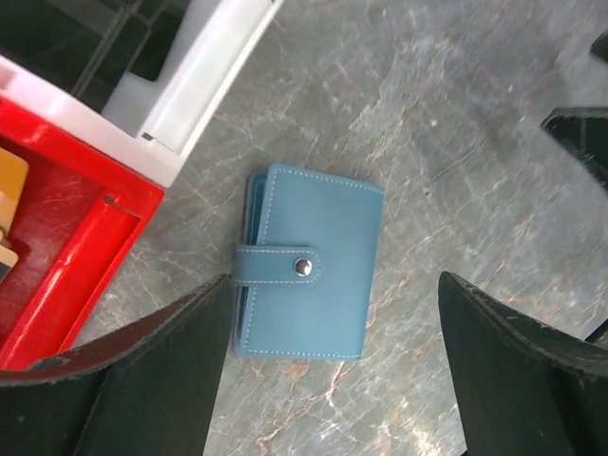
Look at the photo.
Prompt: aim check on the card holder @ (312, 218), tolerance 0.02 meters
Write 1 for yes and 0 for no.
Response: 0

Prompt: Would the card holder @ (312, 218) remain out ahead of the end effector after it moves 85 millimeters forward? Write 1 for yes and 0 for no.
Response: 0

